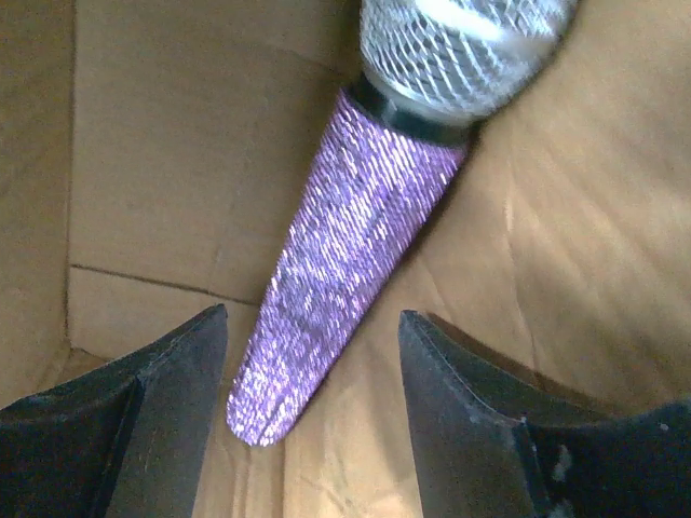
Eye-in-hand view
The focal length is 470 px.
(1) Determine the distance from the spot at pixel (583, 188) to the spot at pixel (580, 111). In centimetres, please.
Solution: Straight line: 2 centimetres.
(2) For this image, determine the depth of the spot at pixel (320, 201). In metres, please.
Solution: Depth: 0.14 metres.
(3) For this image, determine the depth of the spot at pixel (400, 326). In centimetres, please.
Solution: 14 centimetres or so.
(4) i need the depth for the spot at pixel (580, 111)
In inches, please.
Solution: Estimated at 4 inches.
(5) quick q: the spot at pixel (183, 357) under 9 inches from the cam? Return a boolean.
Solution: True
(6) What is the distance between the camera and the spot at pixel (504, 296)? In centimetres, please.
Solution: The depth is 12 centimetres.
